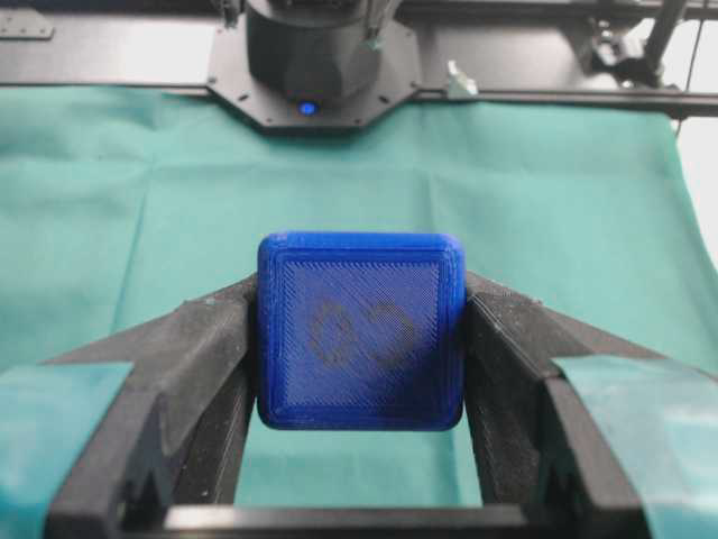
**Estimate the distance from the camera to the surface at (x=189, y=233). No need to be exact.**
Roughly 571 mm.

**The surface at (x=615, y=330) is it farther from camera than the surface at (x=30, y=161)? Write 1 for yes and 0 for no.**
0

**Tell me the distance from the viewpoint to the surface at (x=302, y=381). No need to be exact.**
I'd say 141 mm.

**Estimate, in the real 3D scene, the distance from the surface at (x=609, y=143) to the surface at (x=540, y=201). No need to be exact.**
Close to 105 mm.

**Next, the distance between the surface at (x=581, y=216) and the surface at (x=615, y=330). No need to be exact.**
Estimated: 112 mm.

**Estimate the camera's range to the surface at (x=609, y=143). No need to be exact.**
Maybe 648 mm.

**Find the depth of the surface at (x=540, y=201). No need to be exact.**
Roughly 604 mm.

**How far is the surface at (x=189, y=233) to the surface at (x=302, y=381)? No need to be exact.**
Approximately 448 mm.

